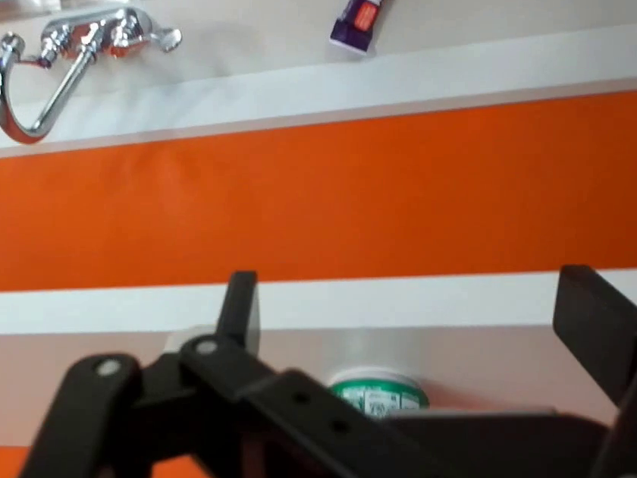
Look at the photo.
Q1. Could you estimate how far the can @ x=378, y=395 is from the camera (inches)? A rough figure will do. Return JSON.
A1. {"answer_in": 11}

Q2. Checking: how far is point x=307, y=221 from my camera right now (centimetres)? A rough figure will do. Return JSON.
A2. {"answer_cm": 60}

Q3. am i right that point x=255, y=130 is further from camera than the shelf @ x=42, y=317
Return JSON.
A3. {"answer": true}

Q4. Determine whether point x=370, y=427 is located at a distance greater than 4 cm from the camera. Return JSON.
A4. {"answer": true}

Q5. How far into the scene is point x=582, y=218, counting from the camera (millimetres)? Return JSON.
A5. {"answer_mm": 537}

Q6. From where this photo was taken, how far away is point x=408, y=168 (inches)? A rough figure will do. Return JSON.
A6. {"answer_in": 24}

